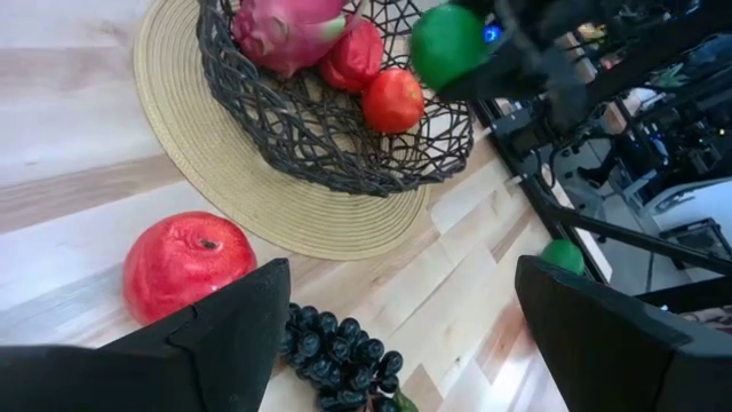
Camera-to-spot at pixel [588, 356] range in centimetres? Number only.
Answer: 7.6
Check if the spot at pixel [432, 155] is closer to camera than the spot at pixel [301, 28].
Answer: no
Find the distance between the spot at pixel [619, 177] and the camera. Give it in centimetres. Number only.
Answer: 313.9
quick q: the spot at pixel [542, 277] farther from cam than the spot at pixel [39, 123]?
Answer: no
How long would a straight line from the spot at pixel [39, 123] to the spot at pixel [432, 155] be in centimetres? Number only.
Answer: 36.8
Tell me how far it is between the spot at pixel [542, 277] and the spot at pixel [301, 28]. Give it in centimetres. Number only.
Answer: 33.2
